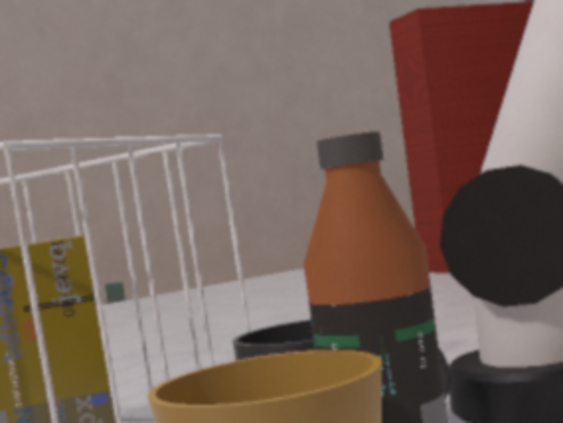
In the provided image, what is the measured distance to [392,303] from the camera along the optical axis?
0.400 metres

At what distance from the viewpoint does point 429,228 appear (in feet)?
5.960

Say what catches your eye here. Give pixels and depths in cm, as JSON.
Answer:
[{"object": "bottle", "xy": [386, 321], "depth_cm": 39.9}, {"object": "box", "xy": [22, 360], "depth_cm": 58.3}]

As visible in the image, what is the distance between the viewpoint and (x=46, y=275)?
589 millimetres

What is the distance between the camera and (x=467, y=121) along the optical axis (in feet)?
5.909
